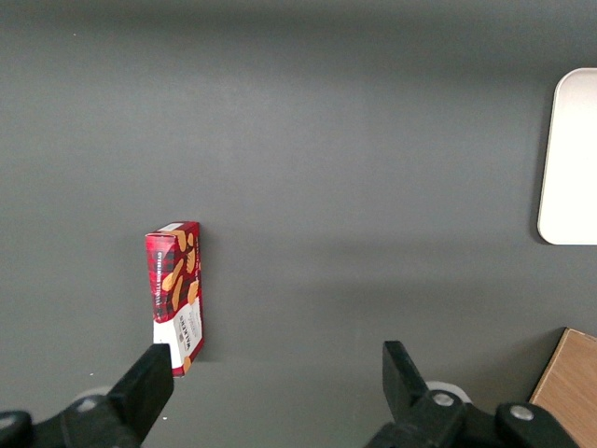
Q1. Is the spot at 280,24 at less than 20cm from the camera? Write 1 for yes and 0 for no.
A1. 0

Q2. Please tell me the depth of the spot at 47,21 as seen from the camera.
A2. 49.6cm

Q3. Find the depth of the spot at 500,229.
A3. 55.1cm

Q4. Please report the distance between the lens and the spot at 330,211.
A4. 54.3cm

